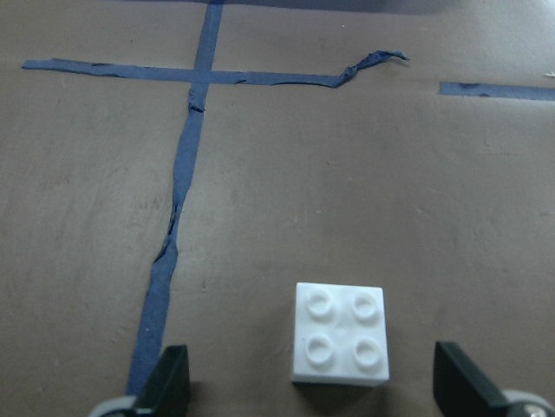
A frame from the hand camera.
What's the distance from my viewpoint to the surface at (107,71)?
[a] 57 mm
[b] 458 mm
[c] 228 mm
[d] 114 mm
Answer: c
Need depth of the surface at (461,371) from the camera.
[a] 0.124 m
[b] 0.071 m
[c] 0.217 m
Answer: a
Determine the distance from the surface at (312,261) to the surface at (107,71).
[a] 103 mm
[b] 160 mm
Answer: b
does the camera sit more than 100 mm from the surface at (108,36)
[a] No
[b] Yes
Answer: b
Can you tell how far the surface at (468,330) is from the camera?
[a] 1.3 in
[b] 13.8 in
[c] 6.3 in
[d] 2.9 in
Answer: c
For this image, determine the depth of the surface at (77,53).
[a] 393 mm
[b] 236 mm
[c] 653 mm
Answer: b
